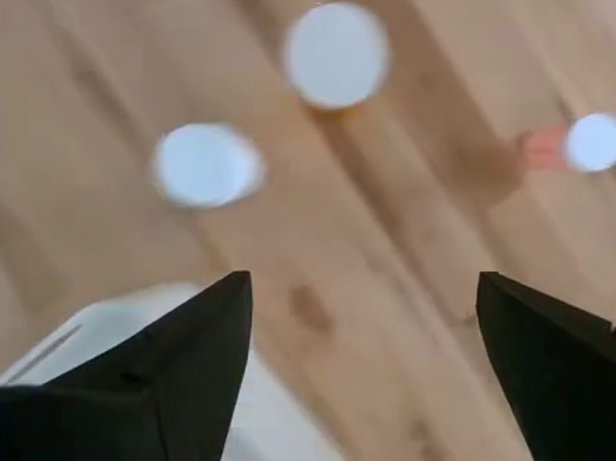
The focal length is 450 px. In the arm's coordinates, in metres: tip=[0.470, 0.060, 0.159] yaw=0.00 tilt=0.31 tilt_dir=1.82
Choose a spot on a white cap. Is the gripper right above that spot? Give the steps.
White cap: at (337, 42)
Spot straight below the gripper: (366, 225)
Gap right in the picture ≈ -0.014 m
Gap up in the picture ≈ 0.088 m
Picture right, in the arm's axes = (cos(yaw), sin(yaw)) = (cos(0.00), sin(0.00)) = (1.000, 0.000)
Picture up, in the arm's axes = (-sin(yaw), cos(yaw)) = (0.000, 1.000)
Move = gap right · picture right + gap up · picture up = -0.014 · (1.000, 0.000) + 0.088 · (0.000, 1.000) = (-0.014, 0.088) m
Target = tip + move = (0.470, 0.060) + (-0.014, 0.088) = (0.456, 0.148) m
Distance to move = √((-0.014)² + 0.088²) = 0.089 m
Lined up (within 0.02 m)? 0.089 ≥ 0.02, so no
